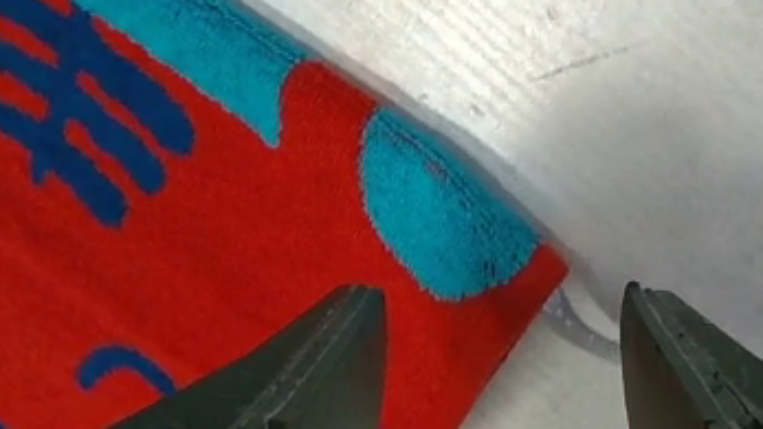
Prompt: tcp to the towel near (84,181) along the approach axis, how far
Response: Approx. 57 mm.

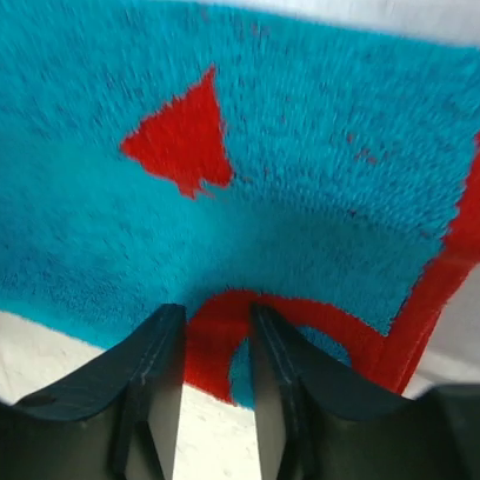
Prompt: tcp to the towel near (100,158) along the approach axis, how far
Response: Approx. 32 mm.

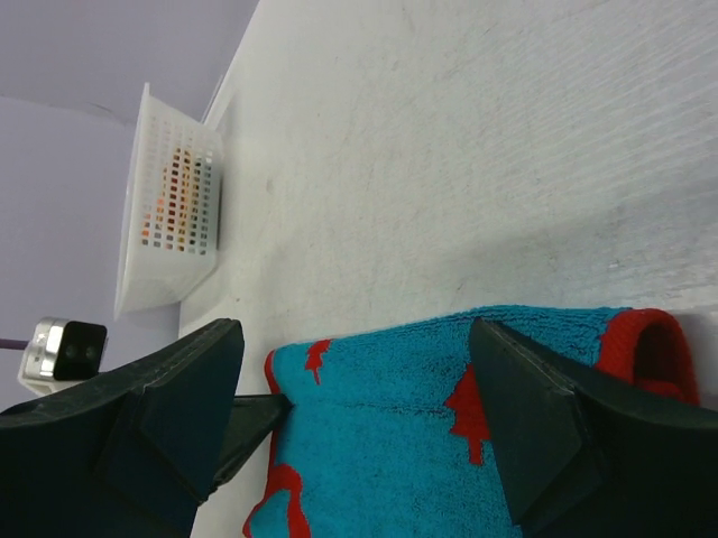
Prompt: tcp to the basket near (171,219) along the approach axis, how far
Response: Approx. 301 mm.

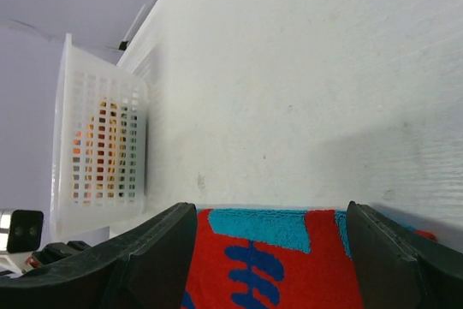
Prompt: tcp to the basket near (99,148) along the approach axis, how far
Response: Approx. 204 mm.

